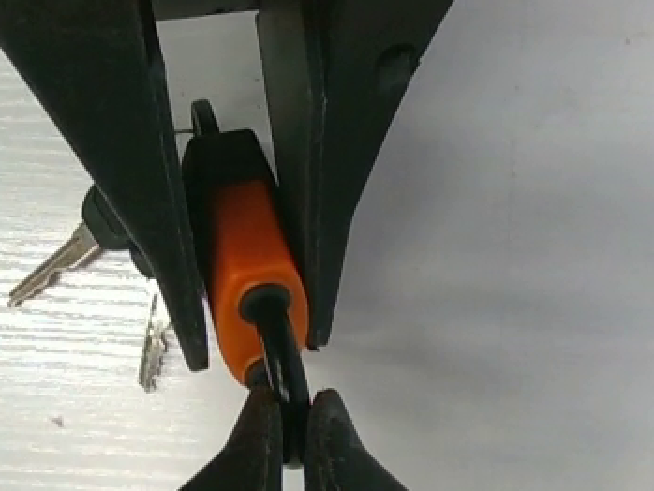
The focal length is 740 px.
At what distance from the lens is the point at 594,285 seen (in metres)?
0.208

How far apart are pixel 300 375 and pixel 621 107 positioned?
5.06 inches

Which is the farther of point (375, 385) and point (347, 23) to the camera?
point (375, 385)

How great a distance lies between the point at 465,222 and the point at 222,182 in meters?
0.077

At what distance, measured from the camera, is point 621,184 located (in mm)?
210

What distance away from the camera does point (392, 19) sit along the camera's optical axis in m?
0.111

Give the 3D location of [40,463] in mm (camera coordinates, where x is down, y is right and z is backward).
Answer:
(62, -81, -200)

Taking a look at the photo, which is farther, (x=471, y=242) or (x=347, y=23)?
(x=471, y=242)

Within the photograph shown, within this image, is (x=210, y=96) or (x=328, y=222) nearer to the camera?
(x=328, y=222)

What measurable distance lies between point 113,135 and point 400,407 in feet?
0.398

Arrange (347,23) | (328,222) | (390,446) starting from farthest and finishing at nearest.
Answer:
(390,446) > (328,222) > (347,23)

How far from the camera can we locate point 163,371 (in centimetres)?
20.2

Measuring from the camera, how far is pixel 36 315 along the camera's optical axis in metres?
0.202

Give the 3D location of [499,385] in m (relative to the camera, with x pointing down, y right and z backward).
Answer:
(0.040, 0.049, -0.206)

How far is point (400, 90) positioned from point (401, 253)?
3.40 inches

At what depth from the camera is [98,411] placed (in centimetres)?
20.1

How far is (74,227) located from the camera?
203mm

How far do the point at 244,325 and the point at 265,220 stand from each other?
0.074 ft

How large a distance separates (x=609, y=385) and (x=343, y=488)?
14.1 centimetres

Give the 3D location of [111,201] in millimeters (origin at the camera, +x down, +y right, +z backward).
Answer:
(-8, -38, -128)

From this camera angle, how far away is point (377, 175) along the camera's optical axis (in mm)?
207

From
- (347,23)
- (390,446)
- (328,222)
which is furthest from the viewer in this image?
(390,446)

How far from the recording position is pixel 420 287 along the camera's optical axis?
20.6cm
